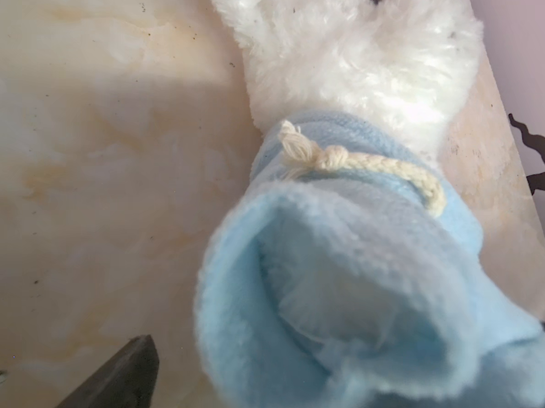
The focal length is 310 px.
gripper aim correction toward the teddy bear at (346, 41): 2.7 cm right and 7.7 cm up.
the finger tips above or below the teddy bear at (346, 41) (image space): Below.
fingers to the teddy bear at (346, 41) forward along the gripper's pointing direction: 9.1 cm.
